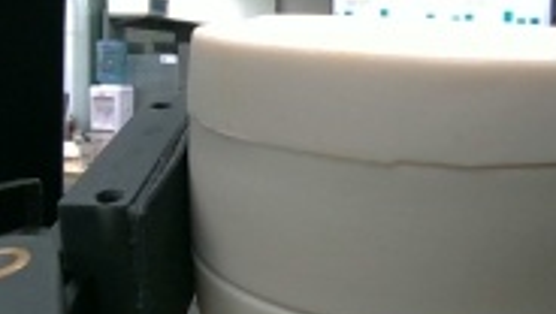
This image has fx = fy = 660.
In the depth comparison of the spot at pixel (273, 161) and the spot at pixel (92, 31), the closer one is the spot at pixel (273, 161).
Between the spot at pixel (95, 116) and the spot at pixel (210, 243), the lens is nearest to the spot at pixel (210, 243).
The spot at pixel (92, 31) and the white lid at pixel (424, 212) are 534.9 cm apart.
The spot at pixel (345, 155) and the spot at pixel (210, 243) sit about 2.3 cm from each other.
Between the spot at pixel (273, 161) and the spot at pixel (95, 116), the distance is 506.7 cm.
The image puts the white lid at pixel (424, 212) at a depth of 6.1 cm.
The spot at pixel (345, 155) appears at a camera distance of 6.1 cm.
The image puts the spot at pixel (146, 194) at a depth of 7.4 cm.
